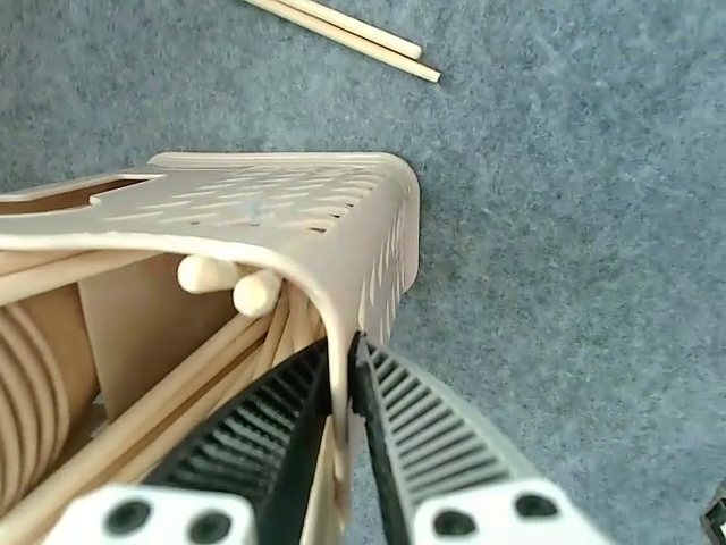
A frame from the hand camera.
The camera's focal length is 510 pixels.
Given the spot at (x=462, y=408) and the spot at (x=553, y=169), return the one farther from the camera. Of the pair the spot at (x=462, y=408) and the spot at (x=553, y=169), the one farther out is the spot at (x=553, y=169).
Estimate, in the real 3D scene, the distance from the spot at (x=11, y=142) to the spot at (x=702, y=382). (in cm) The spot at (x=11, y=142) and the spot at (x=702, y=382) are 38.6cm apart.
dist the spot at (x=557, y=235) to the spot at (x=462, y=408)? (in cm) In the real scene, the spot at (x=557, y=235) and the spot at (x=462, y=408) are separated by 15.8cm, point to point.
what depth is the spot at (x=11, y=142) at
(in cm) Looking through the camera, the spot at (x=11, y=142) is about 29.8cm away.
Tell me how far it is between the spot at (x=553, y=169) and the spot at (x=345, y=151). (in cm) Measured point to point, the spot at (x=553, y=169) and the spot at (x=345, y=151) are 9.6cm apart.
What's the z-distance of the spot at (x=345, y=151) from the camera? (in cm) By my estimate, the spot at (x=345, y=151) is 24.9cm from the camera.
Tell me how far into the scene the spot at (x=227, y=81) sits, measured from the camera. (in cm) The photo places the spot at (x=227, y=81) at a depth of 25.5cm.
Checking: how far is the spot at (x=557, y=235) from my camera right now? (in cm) The distance from the camera to the spot at (x=557, y=235) is 23.5cm.
